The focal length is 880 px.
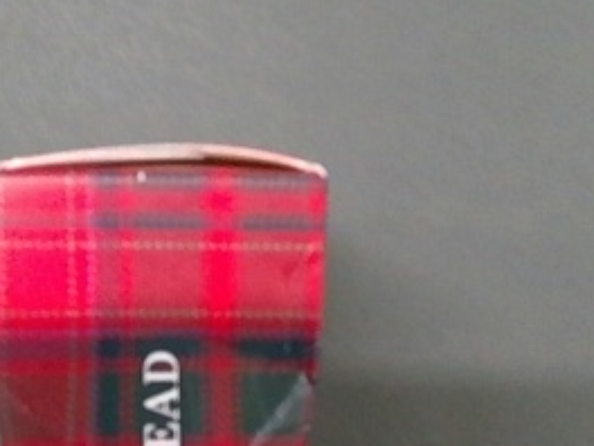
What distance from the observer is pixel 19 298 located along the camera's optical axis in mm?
100

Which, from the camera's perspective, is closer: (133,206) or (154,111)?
(133,206)

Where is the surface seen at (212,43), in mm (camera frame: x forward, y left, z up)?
(227, 22, 45)

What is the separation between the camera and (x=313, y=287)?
0.10m

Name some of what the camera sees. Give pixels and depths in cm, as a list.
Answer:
- box (156, 372): 10.1 cm

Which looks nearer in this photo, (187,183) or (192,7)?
(187,183)

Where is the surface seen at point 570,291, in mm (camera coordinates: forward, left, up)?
(240, -73, -19)

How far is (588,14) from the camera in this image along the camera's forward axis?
0.791 feet

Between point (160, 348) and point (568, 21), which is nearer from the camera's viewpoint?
point (160, 348)

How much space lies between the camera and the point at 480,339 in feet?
0.78

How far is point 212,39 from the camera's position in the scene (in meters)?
0.23

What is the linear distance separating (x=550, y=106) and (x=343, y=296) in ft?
0.24

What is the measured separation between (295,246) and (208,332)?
15 millimetres

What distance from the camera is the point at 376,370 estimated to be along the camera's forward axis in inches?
9.16

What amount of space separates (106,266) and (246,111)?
132 mm

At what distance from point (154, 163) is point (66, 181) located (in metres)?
0.01

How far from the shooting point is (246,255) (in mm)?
103

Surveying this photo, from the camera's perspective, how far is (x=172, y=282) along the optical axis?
0.10 m
